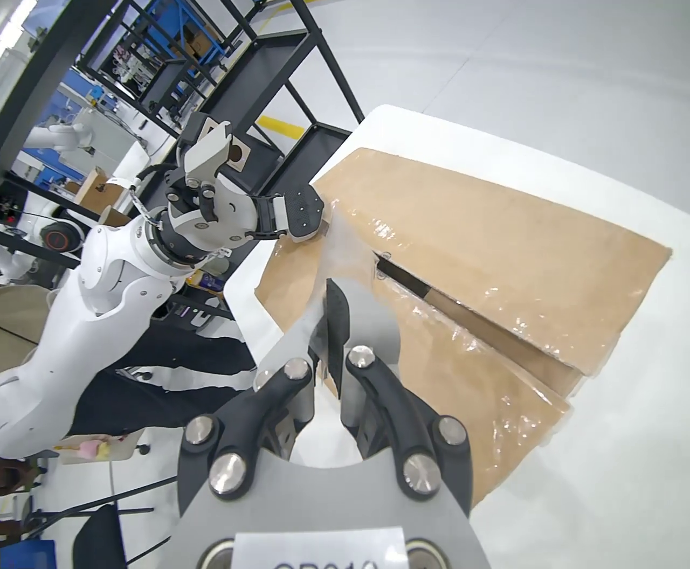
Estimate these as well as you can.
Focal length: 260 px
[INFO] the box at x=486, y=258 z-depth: 19.5 cm
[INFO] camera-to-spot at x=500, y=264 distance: 18.9 cm
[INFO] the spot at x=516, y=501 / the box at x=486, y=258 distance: 28.0 cm
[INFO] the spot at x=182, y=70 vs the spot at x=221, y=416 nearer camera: the spot at x=221, y=416
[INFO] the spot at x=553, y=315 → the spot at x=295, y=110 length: 214.6 cm
